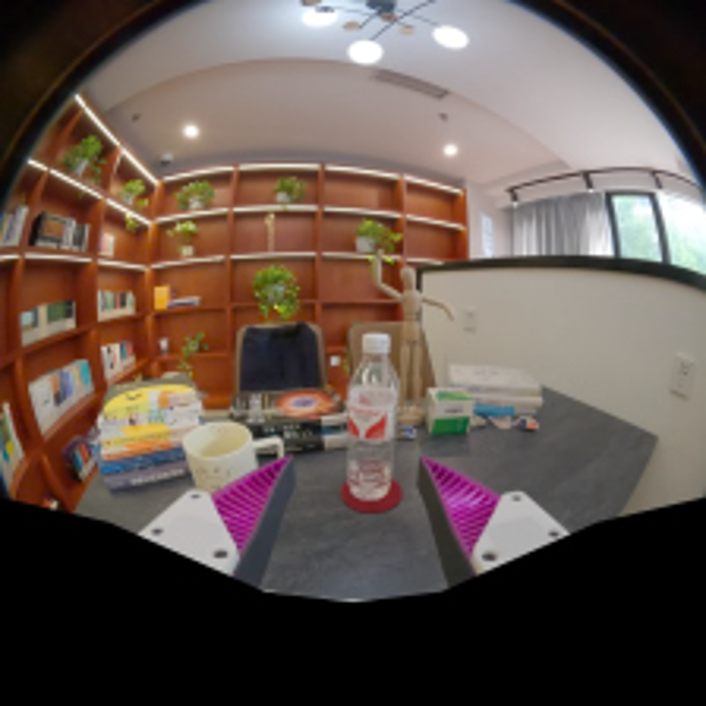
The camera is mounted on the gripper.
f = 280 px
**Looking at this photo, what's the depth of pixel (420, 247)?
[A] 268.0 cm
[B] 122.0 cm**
[A]

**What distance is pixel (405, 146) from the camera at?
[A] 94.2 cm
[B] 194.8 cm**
[B]

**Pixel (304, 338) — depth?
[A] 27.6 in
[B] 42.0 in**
[B]

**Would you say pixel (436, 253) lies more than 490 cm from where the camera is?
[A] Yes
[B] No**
[B]

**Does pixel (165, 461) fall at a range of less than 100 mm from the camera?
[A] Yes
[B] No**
[B]

